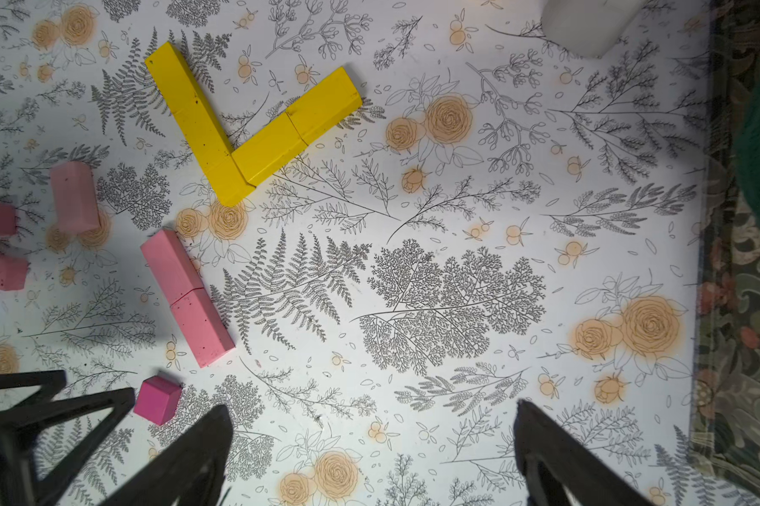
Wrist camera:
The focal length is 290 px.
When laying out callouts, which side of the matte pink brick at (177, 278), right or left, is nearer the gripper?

right

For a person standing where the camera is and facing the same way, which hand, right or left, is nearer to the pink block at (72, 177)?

left

